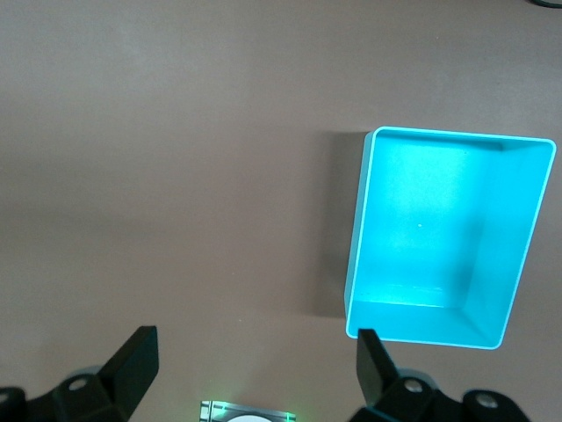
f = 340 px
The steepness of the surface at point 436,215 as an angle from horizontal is 1 degree.
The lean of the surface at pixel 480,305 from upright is 2 degrees.
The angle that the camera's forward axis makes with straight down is 15 degrees.
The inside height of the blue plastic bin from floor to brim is 0.105 m.
